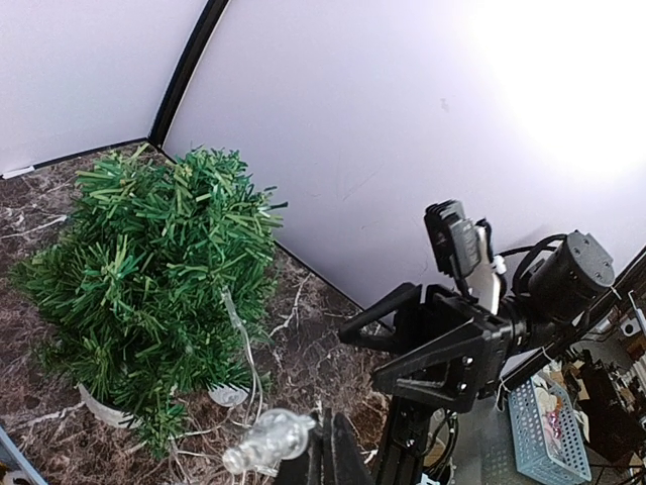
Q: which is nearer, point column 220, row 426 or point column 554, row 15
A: The nearer one is point column 220, row 426.
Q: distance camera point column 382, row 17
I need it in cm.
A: Point column 382, row 17 sits about 52.2 cm away.
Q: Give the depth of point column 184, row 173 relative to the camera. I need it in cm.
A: 15.7 cm, roughly.
